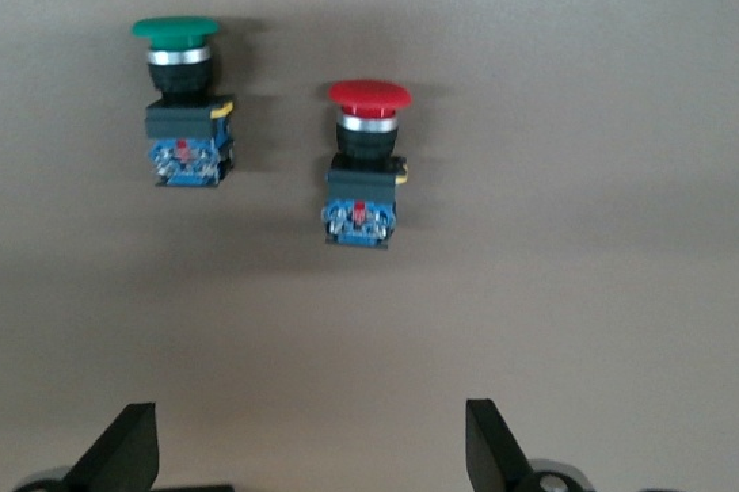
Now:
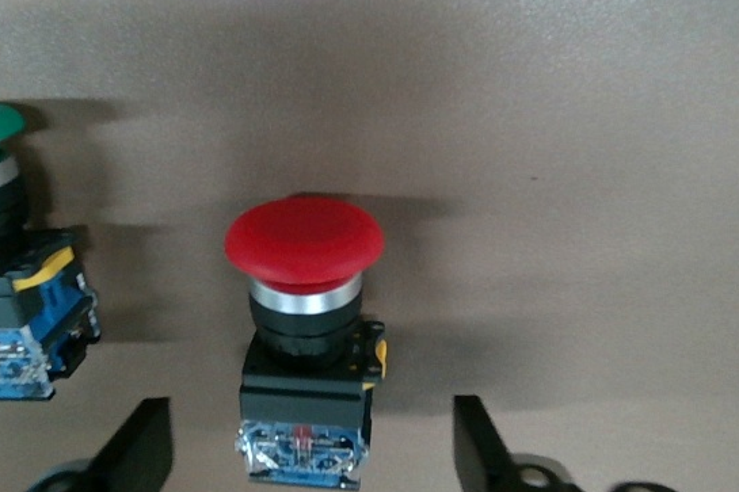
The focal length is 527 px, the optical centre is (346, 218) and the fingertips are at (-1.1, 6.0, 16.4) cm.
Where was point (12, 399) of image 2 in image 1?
[195, 186]
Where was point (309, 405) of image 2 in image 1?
[364, 189]
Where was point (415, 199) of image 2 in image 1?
[426, 85]
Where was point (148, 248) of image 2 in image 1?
[270, 110]
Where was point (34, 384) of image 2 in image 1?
[210, 176]
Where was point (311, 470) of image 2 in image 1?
[362, 235]
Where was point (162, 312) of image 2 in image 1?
[273, 151]
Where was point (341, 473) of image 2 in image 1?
[378, 237]
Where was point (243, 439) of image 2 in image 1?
[326, 214]
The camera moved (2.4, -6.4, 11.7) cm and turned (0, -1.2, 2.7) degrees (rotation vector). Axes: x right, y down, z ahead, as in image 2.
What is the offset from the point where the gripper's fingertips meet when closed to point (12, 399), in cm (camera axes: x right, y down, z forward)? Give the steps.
Same point in image 1: (195, 186)
Lens distortion: small
With the camera's turn undone = (195, 186) rotated by (0, 1.2, -2.7) degrees = (206, 193)
Parallax in y = 193 - 399 = -206 px
Pixels from centre = 193 - 218 = -25 px
Depth = (focal length * move down - pixels from centre * move ahead) / parallax = (527 * (-6.4) - (-25) * 11.7) / (-206) = (-3372.8 - (-292.5)) / (-206) = -3080.3 / (-206) = 15.0 cm
Right of the camera = (x - centre x) * depth / focal length = (12 - 346) * 15.0 / 527 = -9.5 cm
Down from the camera = (y - centre y) * depth / focal length = (399 - 218) * 15.0 / 527 = 5.2 cm
From the fingertips = (right, down, depth) - fingertips = (-9.5, 5.2, 15.0) - (-1.1, 6.0, 16.4) = (-8.4, -0.8, -1.4) cm
If I closed now, would that point be between the fingertips? no
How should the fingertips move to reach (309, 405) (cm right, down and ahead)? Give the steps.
Same point in image 1: (364, 189)
Lens distortion: small
With the camera's turn undone = (364, 189) rotated by (0, 1.2, -2.7) degrees = (374, 188)
Parallax in y = 188 - 405 = -217 px
Pixels from centre = 188 - 218 = -30 px
Depth = (focal length * move down - pixels from centre * move ahead) / parallax = (527 * (-6.4) - (-30) * 11.7) / (-217) = (-3372.8 - (-351)) / (-217) = -3021.8 / (-217) = 13.9 cm
Right of the camera = (x - centre x) * depth / focal length = (309 - 346) * 13.9 / 527 = -1.0 cm
Down from the camera = (y - centre y) * depth / focal length = (405 - 218) * 13.9 / 527 = 4.9 cm
From the fingertips = (right, down, depth) - fingertips = (-1.0, 4.9, 13.9) - (-1.1, 6.0, 16.4) = (0.1, -1.1, -2.5) cm
If I closed now, would that point be between the fingertips? maybe
